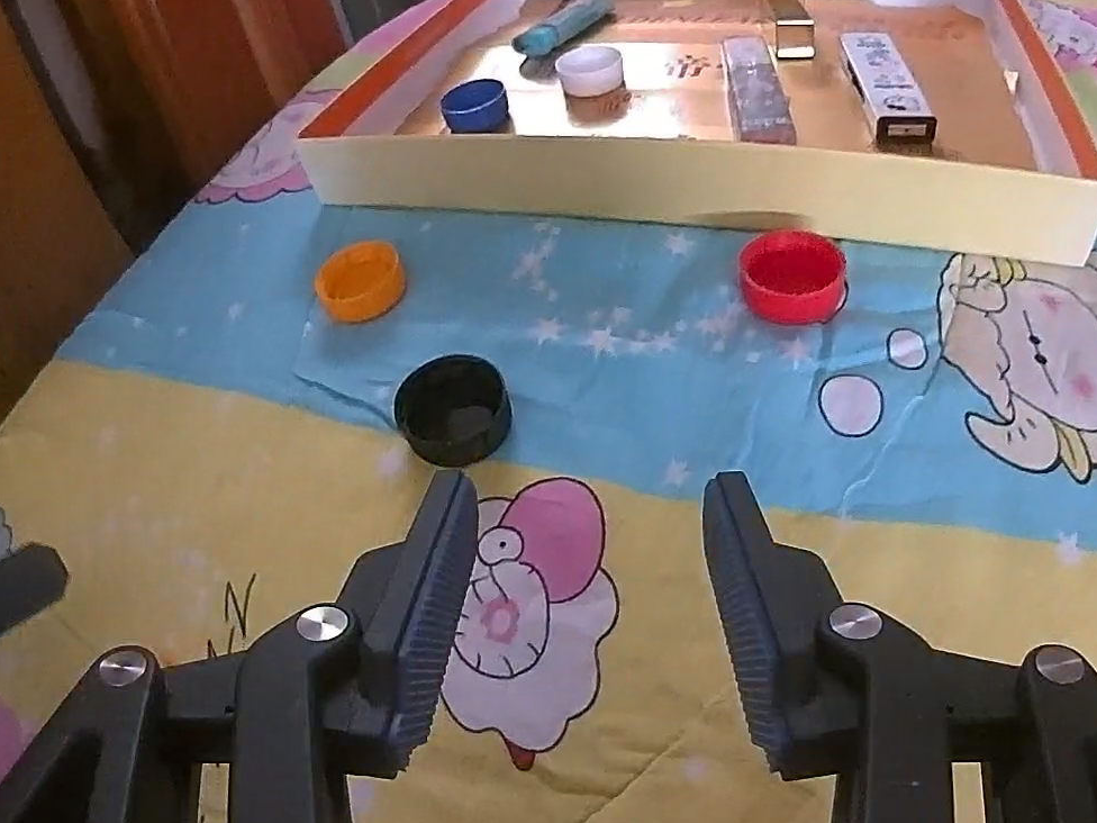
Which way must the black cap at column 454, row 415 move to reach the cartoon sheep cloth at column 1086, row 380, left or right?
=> Right.
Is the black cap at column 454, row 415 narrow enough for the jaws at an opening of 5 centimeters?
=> Yes.
